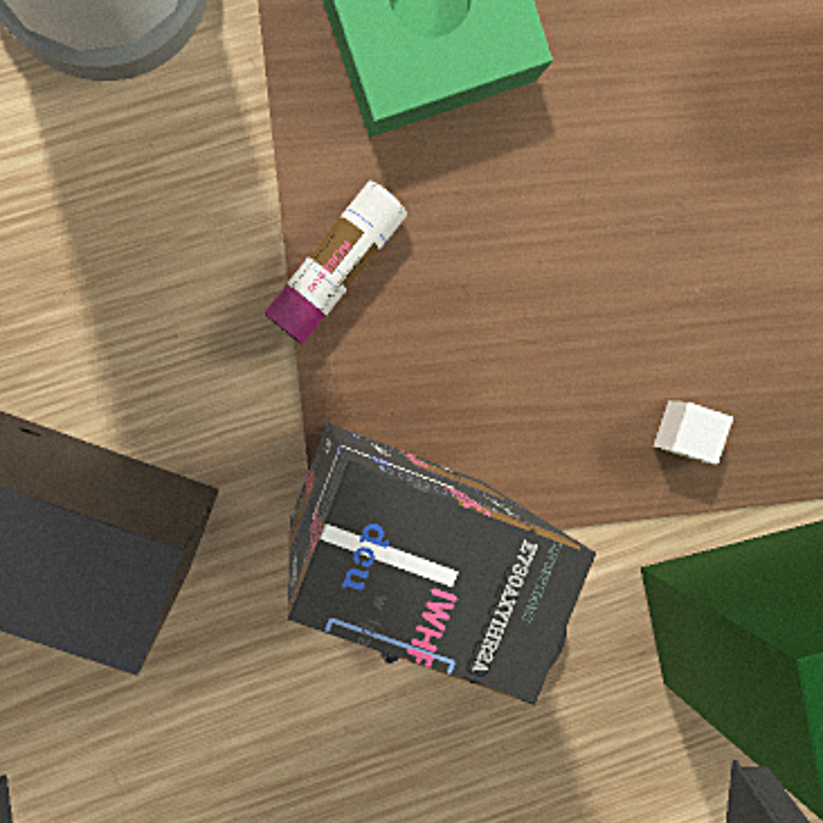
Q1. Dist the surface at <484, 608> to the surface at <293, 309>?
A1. 17.1 cm

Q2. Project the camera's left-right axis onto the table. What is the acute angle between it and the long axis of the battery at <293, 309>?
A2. 51 degrees

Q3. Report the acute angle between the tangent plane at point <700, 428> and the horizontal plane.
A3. 0 degrees

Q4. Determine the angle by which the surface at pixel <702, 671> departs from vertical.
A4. 0 degrees

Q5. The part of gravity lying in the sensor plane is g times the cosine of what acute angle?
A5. 82 degrees

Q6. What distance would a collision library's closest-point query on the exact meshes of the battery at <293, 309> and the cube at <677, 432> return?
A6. 14.3 cm

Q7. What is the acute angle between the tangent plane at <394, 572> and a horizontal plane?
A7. 0 degrees

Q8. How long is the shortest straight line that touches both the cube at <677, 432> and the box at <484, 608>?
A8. 8.0 cm

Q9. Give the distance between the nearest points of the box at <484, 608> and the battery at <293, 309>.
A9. 3.5 cm

